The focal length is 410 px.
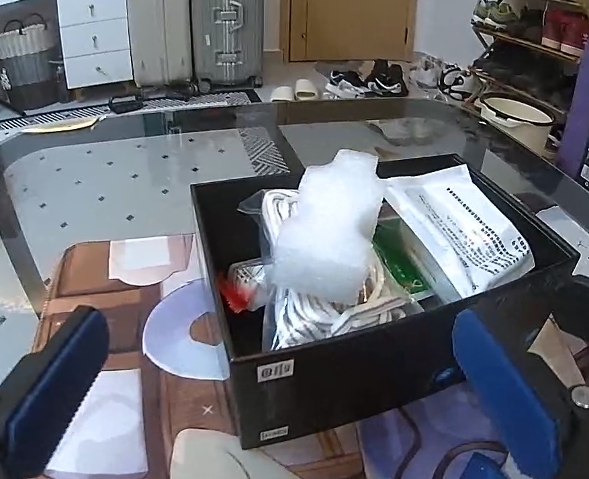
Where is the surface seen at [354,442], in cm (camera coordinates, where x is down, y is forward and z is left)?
(9.8, 18.0, -2.9)

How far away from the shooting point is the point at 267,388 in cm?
14.6

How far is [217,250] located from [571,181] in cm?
41.4

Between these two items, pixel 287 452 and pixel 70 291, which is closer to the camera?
pixel 287 452

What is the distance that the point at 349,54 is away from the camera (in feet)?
8.18

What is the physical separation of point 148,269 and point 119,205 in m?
0.10

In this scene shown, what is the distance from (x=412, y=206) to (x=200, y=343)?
0.14 metres

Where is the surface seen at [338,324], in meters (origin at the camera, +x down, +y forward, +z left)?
(0.036, 0.169, -0.018)

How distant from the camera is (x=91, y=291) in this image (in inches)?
9.76

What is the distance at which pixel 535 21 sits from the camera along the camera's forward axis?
1.35 meters

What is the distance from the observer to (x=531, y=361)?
0.08 metres

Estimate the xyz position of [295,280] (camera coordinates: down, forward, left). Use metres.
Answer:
(0.016, 0.159, -0.001)

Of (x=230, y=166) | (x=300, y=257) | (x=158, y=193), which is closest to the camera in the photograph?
(x=300, y=257)

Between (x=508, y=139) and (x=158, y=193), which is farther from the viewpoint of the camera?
(x=508, y=139)

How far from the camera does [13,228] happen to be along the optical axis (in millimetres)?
303

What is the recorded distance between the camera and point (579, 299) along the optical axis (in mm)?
103

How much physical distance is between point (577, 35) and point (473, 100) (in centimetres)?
69.5

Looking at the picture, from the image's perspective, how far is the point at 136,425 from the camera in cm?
17.8

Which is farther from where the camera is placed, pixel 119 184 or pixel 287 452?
pixel 119 184

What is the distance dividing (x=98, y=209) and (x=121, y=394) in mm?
194

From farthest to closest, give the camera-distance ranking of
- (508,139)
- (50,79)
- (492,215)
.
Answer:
1. (50,79)
2. (508,139)
3. (492,215)

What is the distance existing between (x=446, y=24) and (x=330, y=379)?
2.60 meters

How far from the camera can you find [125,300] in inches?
9.65
